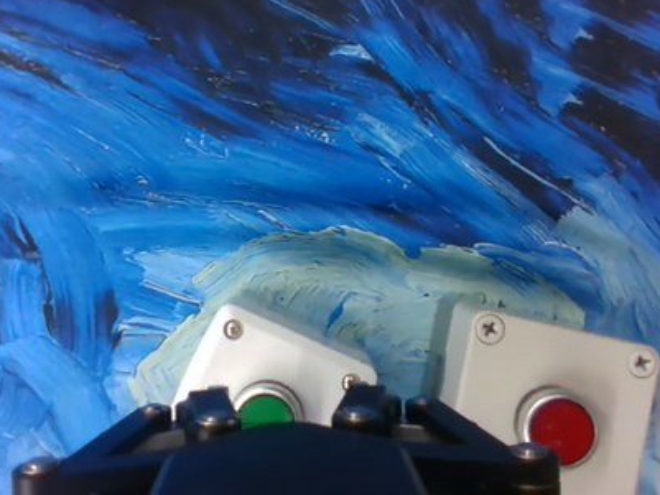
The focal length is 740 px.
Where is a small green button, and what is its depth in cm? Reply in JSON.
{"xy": [259, 405], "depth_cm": 28.0}
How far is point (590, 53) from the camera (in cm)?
37.0
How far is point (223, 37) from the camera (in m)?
0.37
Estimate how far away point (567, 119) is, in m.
0.37
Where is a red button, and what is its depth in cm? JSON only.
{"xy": [560, 421], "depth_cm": 27.0}
